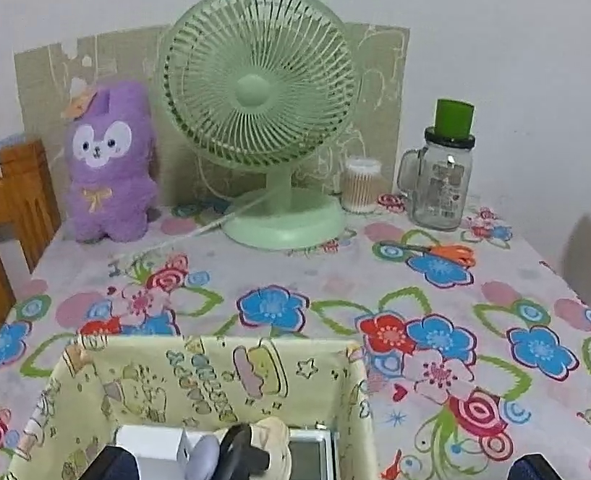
Which is closest to the camera between the green desk fan at (264, 108) and the white adapter at (152, 447)? The white adapter
Which is closest to the camera between the green lid at (455, 118) and the cotton-swab jar at (361, 183)? The green lid
Which is closest to the camera between the point at (494, 299) and the purple plush toy at (108, 173)? The point at (494, 299)
Which is closest to the camera between the point at (257, 114) and the point at (200, 457)? The point at (200, 457)
Which is closest to the camera between the point at (537, 382) and the point at (328, 456)? The point at (328, 456)
Which is closest to the camera between the point at (467, 276) and the point at (383, 404)? The point at (383, 404)
What is the true 3D distance from the green desk fan at (264, 108) to the cotton-swab jar at (361, 183) (cm)? 25.4 cm
